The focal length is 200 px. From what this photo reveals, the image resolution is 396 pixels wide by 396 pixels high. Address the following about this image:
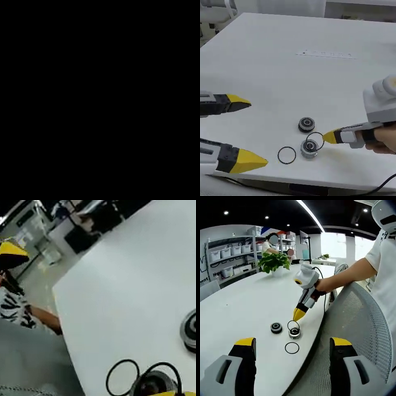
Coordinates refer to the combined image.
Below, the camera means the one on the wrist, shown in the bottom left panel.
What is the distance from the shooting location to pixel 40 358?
295 mm

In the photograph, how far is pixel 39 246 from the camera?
17.700 ft

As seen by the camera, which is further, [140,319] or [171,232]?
[171,232]

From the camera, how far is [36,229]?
5.26m

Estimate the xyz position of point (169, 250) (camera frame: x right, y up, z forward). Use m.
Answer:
(0.114, 0.078, 0.309)

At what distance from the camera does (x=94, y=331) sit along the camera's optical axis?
0.967ft

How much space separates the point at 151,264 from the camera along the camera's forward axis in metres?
0.31

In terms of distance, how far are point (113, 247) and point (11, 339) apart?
1.070ft

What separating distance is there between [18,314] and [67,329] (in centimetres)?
48.4

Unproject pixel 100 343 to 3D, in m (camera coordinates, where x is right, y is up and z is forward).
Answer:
(0.001, -0.059, 0.265)

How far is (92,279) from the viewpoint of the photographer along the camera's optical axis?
0.43 meters

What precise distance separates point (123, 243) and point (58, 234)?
367.1 cm

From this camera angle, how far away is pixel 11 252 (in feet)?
0.72

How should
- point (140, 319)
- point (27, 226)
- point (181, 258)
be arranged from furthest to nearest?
1. point (27, 226)
2. point (181, 258)
3. point (140, 319)

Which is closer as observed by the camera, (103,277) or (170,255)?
(170,255)

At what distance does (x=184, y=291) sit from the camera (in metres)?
0.22

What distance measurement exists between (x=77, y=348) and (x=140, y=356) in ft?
0.40
